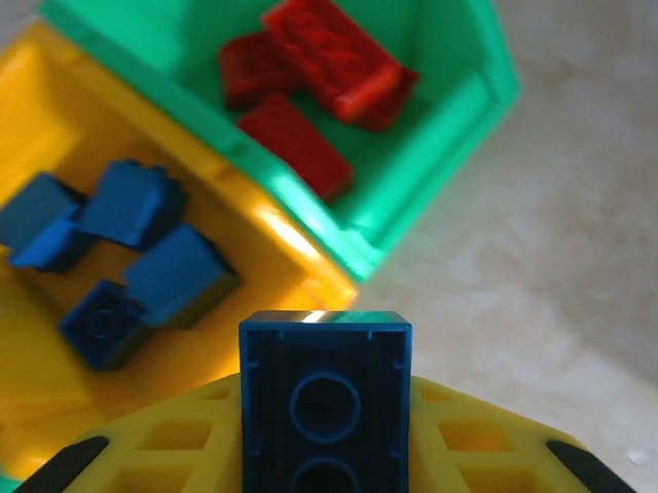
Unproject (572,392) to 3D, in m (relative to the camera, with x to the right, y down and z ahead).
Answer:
(0.113, 0.065, 0.181)

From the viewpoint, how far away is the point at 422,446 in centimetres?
6.2

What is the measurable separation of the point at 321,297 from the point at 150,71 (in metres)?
0.112

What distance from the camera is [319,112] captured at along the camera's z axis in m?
0.227

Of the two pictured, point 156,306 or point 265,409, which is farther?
point 156,306

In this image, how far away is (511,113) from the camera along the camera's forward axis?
21.9 centimetres

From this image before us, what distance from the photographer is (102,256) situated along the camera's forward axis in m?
0.227

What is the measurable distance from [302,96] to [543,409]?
7.89 inches

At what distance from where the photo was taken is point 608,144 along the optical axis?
20.8cm

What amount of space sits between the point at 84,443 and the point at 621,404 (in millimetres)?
208

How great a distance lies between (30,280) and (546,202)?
279 mm

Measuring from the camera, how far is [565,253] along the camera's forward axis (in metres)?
0.197

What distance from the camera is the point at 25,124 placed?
19.0 cm

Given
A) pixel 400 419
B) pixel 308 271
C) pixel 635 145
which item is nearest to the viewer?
pixel 400 419

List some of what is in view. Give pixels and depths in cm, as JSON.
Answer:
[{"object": "green bin", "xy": [453, 154], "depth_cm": 18.0}, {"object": "orange-yellow bin", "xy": [278, 228], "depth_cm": 14.7}, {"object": "blue brick", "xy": [325, 401], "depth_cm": 7.6}]

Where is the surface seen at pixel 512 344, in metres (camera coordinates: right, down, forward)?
(0.090, 0.045, 0.190)

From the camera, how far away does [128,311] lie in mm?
190

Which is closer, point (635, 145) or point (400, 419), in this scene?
point (400, 419)
